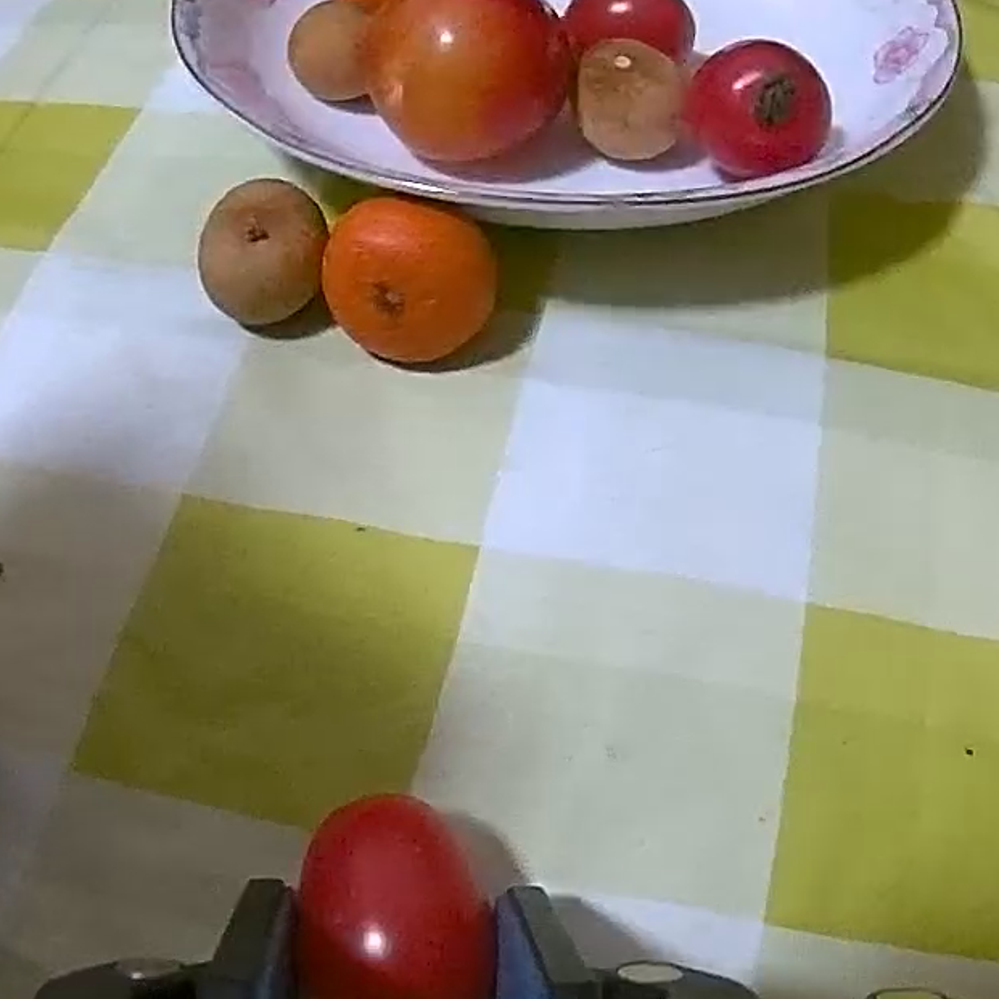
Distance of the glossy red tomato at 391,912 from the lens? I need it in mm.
Around 138 mm
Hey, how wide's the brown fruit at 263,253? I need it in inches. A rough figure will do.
Around 1 in
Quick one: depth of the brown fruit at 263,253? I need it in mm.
Around 222 mm
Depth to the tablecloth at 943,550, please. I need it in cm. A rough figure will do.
Around 20 cm
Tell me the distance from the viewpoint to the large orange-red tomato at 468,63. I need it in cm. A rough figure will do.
Around 22 cm
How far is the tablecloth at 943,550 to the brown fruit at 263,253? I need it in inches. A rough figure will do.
Around 5 in
